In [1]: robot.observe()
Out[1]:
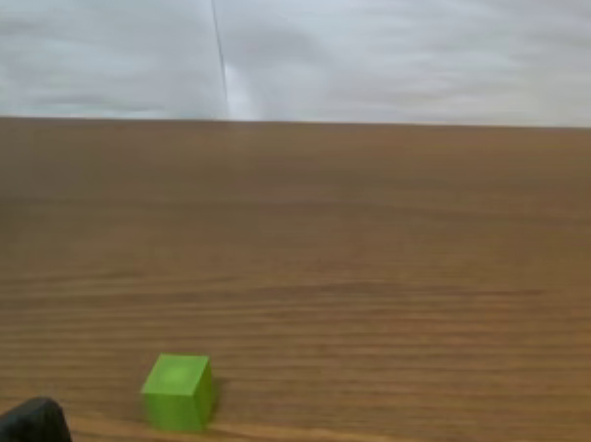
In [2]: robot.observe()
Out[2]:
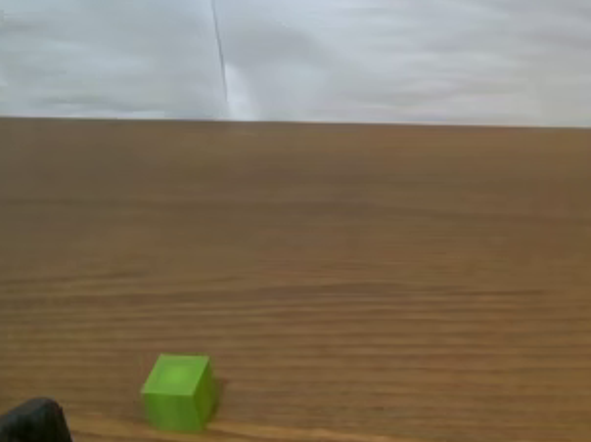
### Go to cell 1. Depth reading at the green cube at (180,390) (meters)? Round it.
0.31 m

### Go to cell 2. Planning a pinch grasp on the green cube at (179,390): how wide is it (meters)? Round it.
0.04 m

